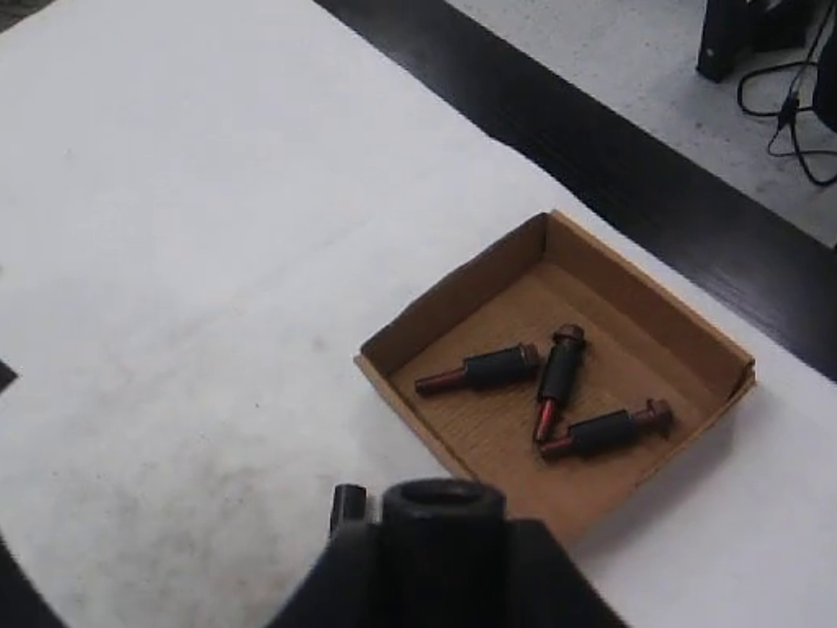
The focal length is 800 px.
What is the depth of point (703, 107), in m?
1.57
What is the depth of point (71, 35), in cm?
69.3
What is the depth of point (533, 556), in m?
0.10
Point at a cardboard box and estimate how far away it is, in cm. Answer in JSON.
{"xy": [548, 277], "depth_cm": 50.5}
